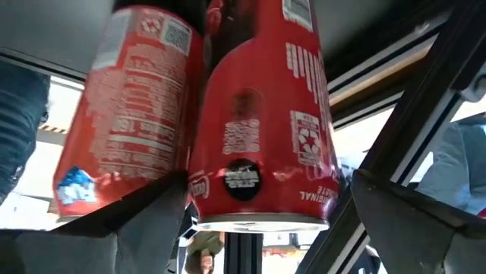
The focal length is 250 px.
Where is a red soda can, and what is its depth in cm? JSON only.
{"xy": [263, 183], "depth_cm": 8.4}
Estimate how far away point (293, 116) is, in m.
0.093
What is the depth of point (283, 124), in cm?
9.1
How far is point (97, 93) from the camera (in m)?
0.117
